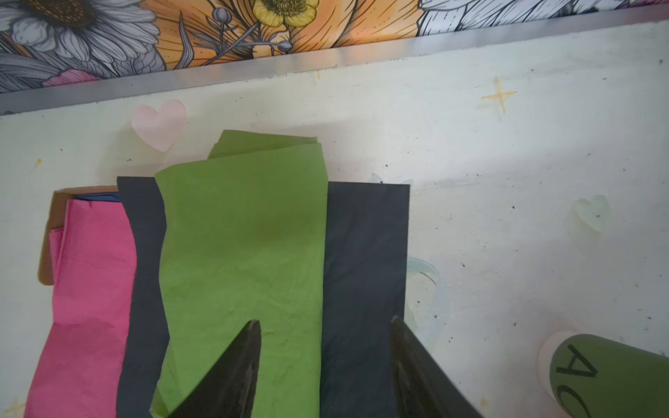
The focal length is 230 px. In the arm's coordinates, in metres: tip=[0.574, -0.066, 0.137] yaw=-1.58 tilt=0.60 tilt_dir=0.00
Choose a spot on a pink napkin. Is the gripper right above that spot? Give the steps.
Pink napkin: pixel (91, 289)
Spot straight below the gripper: (324, 298)
Offset right in the image: about -0.170 m
Offset up in the image: about 0.001 m
Image right, in the arm's axes = (cos(yaw), sin(yaw)) = (cos(-1.58), sin(-1.58)) = (-0.009, -1.000)
Image up, in the arm's axes = (-sin(yaw), cos(yaw)) = (1.000, -0.009)
Move = offset right * image right + offset up * image up = -0.170 * (-0.009, -1.000) + 0.001 * (1.000, -0.009) = (0.003, 0.170) m
Target = tip + move = (0.574, -0.066) + (0.003, 0.170) = (0.577, 0.104) m
Length of the move = sqrt(0.003^2 + 0.170^2) = 0.170 m
Lined up (within 0.02 m)? 0.170 >= 0.02, so no
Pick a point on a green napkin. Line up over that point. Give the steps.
Green napkin: pixel (246, 235)
Spot straight below the gripper: (324, 298)
Offset right in the image: about -0.052 m
Offset up in the image: about 0.038 m
Image right, in the arm's axes = (cos(yaw), sin(yaw)) = (cos(-1.58), sin(-1.58)) = (-0.009, -1.000)
Image up, in the arm's axes = (-sin(yaw), cos(yaw)) = (1.000, -0.009)
Move = offset right * image right + offset up * image up = -0.052 * (-0.009, -1.000) + 0.038 * (1.000, -0.009) = (0.038, 0.052) m
Target = tip + move = (0.574, -0.066) + (0.038, 0.052) = (0.612, -0.014) m
Length of the move = sqrt(0.038^2 + 0.052^2) = 0.064 m
Lined up before the move (within 0.02 m)? 0.064 >= 0.02, so no
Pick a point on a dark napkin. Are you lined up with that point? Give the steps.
Dark napkin: pixel (365, 253)
Spot straight below the gripper: (324, 298)
Offset right in the image: about 0.026 m
Offset up in the image: about 0.026 m
Image right, in the arm's axes = (cos(yaw), sin(yaw)) = (cos(-1.58), sin(-1.58)) = (-0.009, -1.000)
Image up, in the arm's axes = (-sin(yaw), cos(yaw)) = (1.000, -0.009)
Move = offset right * image right + offset up * image up = 0.026 * (-0.009, -1.000) + 0.026 * (1.000, -0.009) = (0.026, -0.026) m
Target = tip + move = (0.574, -0.066) + (0.026, -0.026) = (0.600, -0.092) m
Length of the move = sqrt(0.026^2 + (-0.026)^2) = 0.037 m
Lined up (within 0.02 m)? 0.037 >= 0.02, so no
